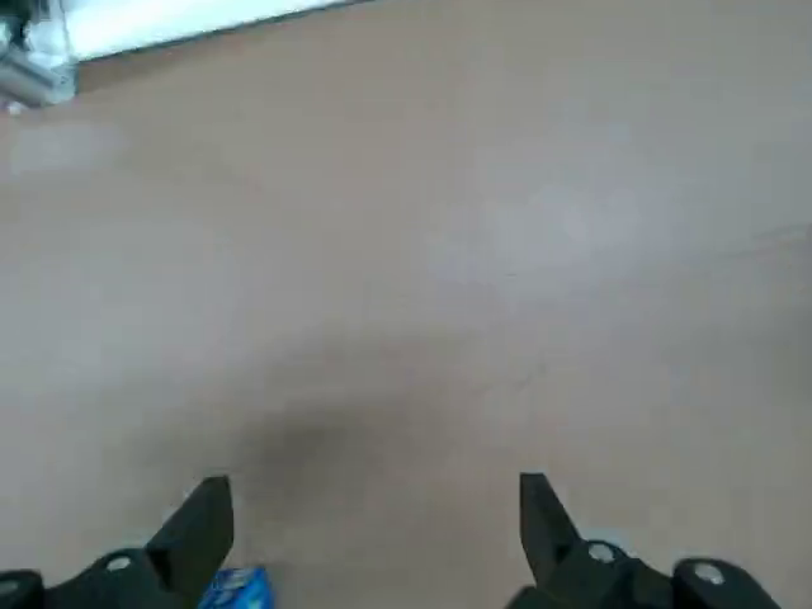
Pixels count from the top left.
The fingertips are 0.355 meters off the table.
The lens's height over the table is 0.507 meters.
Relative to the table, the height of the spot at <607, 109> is 0.000 meters.
